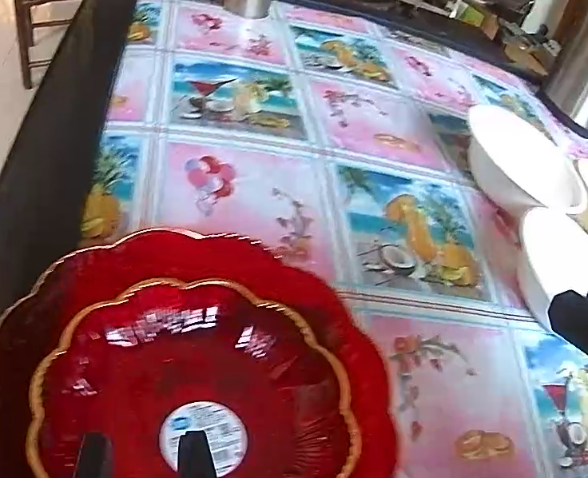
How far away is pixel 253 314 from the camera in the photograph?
27.4 cm

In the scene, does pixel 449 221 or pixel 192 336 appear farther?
pixel 449 221

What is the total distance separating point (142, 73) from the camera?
45.0 cm

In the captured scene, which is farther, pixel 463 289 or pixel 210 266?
pixel 463 289

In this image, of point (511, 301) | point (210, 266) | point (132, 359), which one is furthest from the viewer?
point (511, 301)

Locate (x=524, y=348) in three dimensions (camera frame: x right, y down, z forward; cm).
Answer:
(19.2, 7.7, 36.3)

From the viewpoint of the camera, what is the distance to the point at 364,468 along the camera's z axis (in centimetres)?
22.2

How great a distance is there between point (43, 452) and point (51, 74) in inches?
14.53

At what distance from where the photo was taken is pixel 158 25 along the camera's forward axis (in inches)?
20.89

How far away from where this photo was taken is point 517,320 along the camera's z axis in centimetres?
37.9

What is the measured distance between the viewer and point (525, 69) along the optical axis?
85.1 centimetres

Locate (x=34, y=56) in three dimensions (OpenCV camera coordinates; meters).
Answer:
(-0.968, -0.776, 1.687)

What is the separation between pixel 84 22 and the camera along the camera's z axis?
0.502 meters

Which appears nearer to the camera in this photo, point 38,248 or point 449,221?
point 38,248

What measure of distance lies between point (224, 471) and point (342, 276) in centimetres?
16.3

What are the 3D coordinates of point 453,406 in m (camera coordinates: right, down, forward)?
(0.112, 0.103, 0.305)

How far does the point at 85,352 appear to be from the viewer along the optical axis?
0.742 ft

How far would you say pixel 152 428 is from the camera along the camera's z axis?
0.750 feet

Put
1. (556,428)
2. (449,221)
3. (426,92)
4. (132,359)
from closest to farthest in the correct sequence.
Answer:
(132,359) < (556,428) < (449,221) < (426,92)

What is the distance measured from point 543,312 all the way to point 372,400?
0.686 ft

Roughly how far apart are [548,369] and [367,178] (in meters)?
0.222

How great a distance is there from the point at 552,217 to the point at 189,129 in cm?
33.5

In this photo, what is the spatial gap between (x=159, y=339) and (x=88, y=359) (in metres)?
0.042
